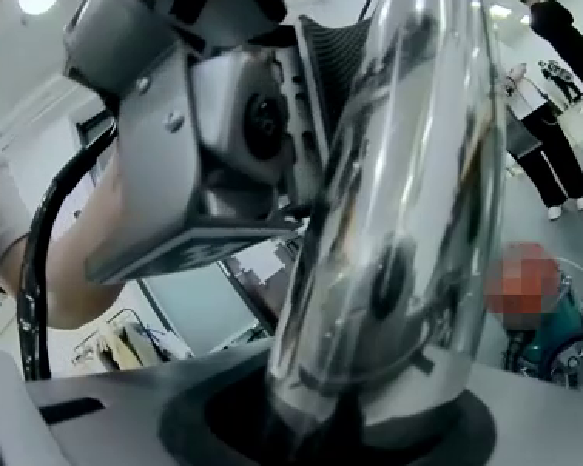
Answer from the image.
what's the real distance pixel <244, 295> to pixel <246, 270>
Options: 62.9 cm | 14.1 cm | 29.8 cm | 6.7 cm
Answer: 29.8 cm
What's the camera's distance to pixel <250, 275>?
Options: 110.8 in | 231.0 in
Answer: 110.8 in
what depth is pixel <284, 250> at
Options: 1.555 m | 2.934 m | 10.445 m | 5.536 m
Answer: 2.934 m
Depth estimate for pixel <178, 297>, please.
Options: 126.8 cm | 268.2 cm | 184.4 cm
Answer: 268.2 cm
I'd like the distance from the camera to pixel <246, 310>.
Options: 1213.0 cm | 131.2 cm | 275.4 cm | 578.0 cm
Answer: 275.4 cm
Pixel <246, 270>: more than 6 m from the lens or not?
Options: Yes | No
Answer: No
